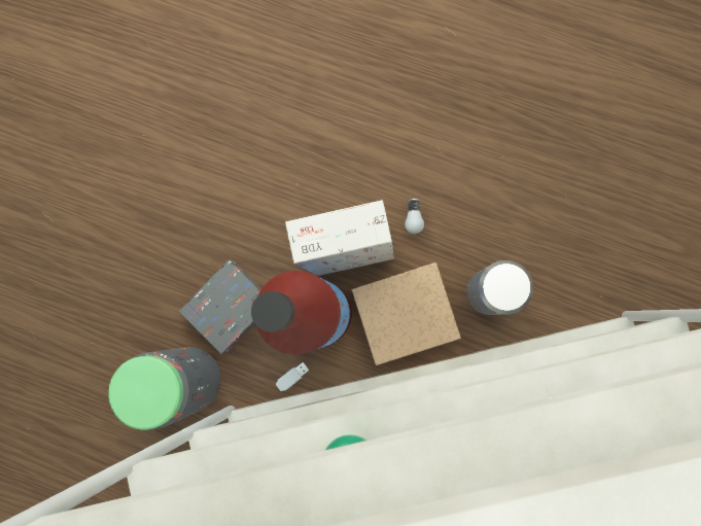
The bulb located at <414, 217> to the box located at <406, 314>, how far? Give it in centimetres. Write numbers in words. Twelve centimetres
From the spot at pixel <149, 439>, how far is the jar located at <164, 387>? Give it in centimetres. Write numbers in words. Eighteen centimetres
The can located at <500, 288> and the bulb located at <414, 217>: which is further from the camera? The bulb
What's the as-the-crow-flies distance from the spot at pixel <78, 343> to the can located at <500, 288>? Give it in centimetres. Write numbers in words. Fifty-one centimetres
